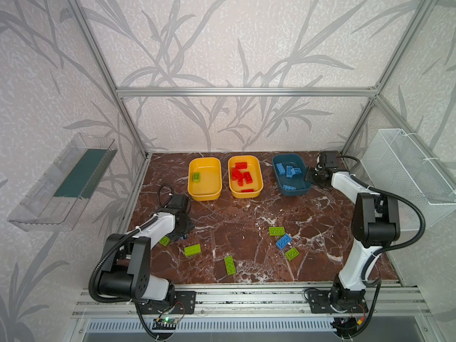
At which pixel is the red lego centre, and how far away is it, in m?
(235, 172), 1.072 m
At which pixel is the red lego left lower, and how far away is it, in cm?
(242, 165), 114.2 cm
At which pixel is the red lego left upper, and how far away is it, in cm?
(247, 175), 111.0 cm
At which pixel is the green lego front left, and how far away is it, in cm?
(195, 249), 86.1 cm
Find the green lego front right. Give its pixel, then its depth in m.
(291, 253), 0.850 m
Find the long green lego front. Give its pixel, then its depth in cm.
(229, 262), 82.5 cm
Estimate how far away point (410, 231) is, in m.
0.815
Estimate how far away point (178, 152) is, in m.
1.245
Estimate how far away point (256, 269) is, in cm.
82.6
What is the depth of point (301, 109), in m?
1.057
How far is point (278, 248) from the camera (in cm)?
87.1
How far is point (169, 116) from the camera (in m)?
1.083
